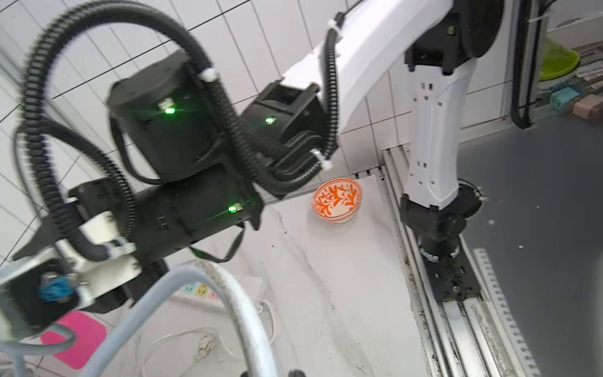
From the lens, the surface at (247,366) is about 8 cm away.
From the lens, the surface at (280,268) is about 68 cm away.
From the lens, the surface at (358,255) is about 65 cm away.
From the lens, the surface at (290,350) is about 56 cm away.
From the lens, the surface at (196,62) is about 20 cm away.
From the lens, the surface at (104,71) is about 64 cm away.
